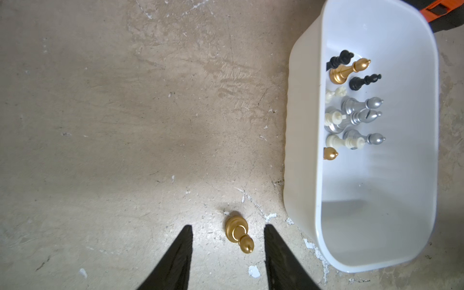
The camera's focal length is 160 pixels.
To sit at the horizontal centre of the frame, the silver pawn at [351, 106] should move left.
If the gold pawn at [235, 225] were picked up and set down at the silver pawn at [351, 106], it would have traveled across the image to the right.
In image terms, the vertical direction the silver pawn at [351, 106] must move to reach the gold pawn at [235, 225] is down.
